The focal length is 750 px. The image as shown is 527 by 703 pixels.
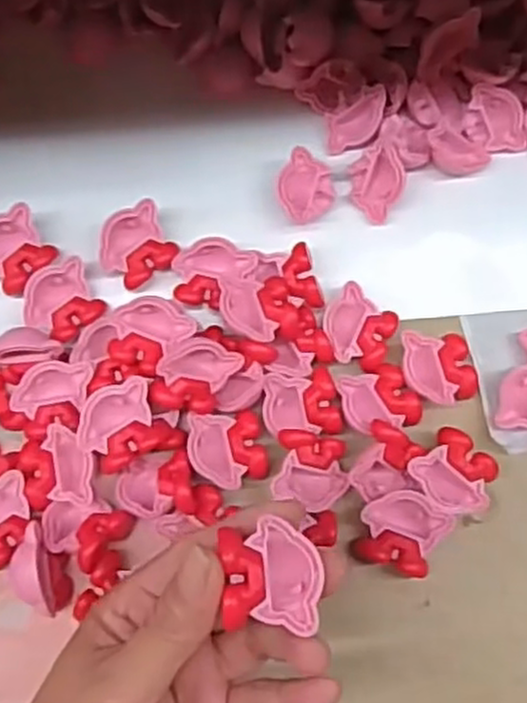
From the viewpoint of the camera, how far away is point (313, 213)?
1.190 ft

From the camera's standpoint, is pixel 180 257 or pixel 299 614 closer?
pixel 299 614

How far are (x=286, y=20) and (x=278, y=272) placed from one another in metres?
0.126

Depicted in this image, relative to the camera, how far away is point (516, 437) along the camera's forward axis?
0.357 m

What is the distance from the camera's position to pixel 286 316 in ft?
1.128

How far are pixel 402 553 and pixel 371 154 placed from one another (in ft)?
0.611

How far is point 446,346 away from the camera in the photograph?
35.9 centimetres

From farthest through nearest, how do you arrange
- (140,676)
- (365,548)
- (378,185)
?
(378,185), (365,548), (140,676)

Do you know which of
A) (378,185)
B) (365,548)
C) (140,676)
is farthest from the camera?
(378,185)

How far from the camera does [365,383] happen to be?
1.158 ft

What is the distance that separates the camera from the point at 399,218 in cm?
37.9

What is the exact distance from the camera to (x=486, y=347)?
373mm

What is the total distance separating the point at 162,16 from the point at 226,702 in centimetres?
32.1

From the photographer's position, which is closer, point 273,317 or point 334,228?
point 273,317

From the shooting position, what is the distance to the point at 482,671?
1.078 feet

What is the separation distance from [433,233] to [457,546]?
15.1 cm

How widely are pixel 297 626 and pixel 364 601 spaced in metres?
0.095

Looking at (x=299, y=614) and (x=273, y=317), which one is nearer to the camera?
(x=299, y=614)

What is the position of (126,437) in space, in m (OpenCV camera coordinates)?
(-0.059, 0.037, 0.321)

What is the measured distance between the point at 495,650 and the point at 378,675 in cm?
5.3

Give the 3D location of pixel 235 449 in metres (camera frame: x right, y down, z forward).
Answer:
(-0.013, 0.044, 0.337)

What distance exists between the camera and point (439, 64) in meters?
0.375

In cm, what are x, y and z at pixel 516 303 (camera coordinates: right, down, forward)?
(12.6, -2.4, 38.2)
